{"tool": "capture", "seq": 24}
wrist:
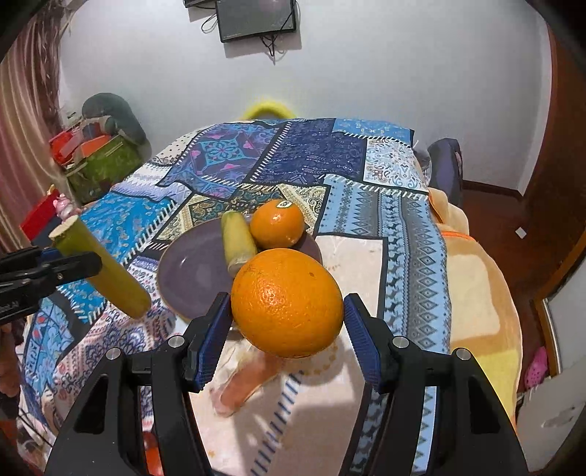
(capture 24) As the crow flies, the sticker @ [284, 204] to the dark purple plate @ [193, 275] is 0.136 m.
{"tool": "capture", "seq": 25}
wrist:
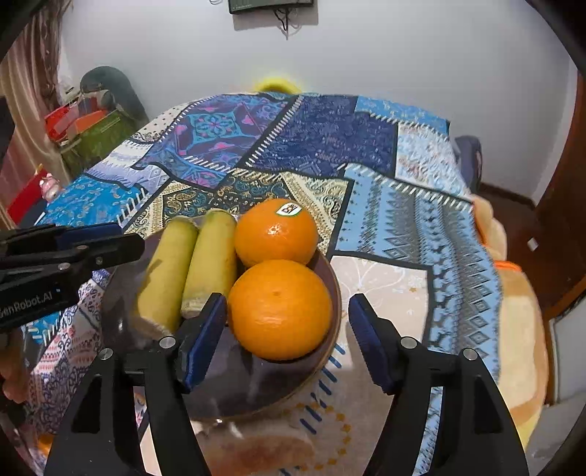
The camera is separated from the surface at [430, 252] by 0.185 m.
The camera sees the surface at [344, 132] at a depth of 0.312 m.
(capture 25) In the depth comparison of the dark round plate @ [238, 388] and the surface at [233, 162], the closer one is the dark round plate @ [238, 388].
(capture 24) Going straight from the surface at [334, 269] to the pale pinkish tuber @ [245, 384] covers 0.153 m.
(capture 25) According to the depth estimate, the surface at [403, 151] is 0.285 m from the camera.
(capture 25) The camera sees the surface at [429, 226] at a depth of 0.221 m.
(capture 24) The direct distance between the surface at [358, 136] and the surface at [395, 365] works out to 0.482 m.
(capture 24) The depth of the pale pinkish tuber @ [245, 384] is 0.163 m.
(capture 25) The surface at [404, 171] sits 0.269 m from the camera.
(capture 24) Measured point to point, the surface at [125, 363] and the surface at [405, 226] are 0.323 m apart.
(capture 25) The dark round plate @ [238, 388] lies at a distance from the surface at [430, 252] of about 0.198 m.
